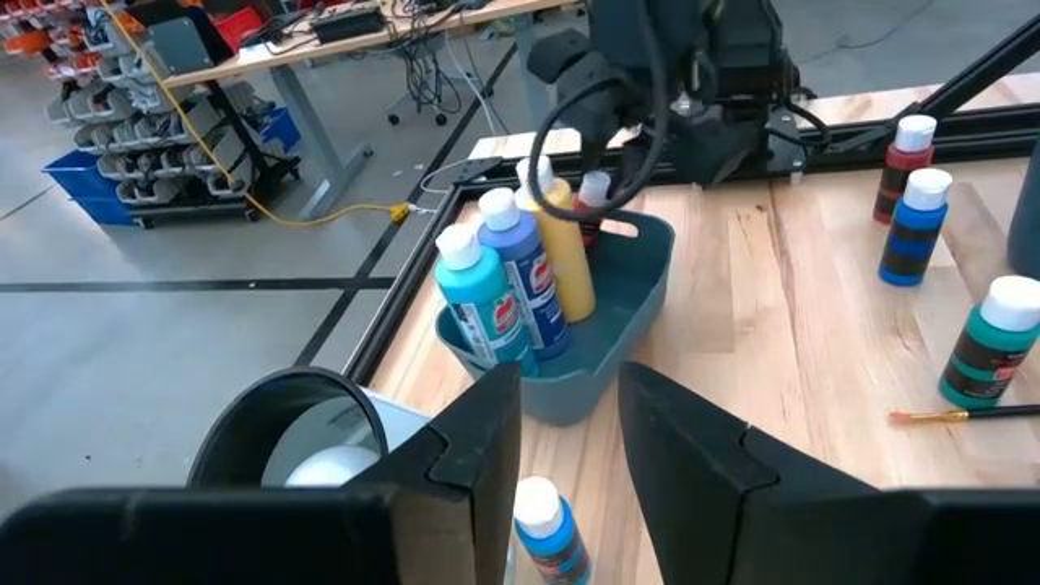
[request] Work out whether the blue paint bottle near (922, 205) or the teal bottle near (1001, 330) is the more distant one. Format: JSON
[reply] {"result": "blue paint bottle"}
